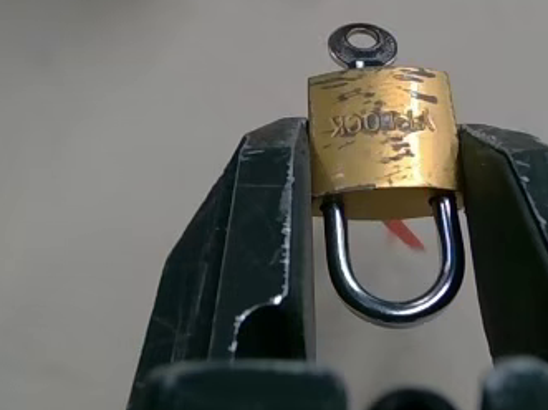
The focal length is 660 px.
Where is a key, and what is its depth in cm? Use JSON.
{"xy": [361, 45], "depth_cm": 12.6}
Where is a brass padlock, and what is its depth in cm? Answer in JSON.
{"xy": [381, 149], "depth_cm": 9.7}
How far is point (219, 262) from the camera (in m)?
0.067
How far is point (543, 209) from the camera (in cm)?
7.1
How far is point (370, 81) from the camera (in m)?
0.102
